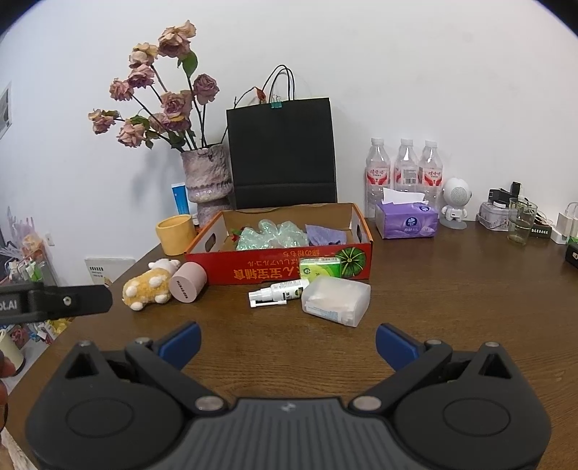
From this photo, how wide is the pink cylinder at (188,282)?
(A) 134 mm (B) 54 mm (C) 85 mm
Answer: B
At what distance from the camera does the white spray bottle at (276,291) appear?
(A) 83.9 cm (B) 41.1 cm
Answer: B
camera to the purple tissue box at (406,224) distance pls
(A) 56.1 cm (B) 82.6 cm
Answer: A
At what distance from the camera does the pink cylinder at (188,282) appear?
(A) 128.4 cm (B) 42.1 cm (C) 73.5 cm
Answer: B
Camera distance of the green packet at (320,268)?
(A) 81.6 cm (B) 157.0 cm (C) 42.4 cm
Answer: C
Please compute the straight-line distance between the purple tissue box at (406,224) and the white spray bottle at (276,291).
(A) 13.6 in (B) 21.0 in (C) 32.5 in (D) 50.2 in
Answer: A
